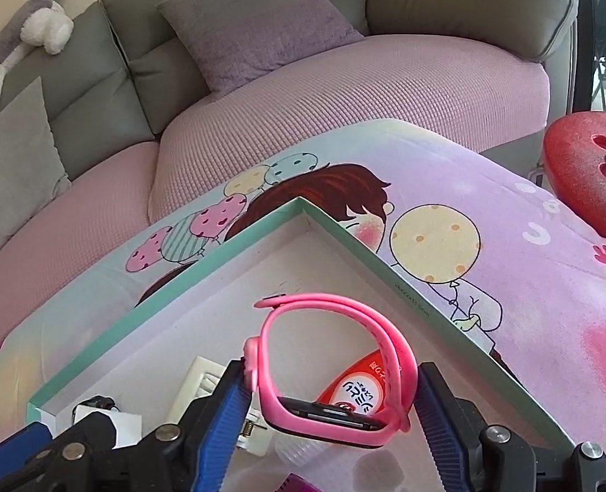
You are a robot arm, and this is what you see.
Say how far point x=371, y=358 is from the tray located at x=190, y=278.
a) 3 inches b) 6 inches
b) 6 inches
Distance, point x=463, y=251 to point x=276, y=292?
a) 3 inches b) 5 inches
b) 5 inches
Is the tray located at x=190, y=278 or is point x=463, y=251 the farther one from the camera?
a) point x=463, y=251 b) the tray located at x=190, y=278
b) the tray located at x=190, y=278
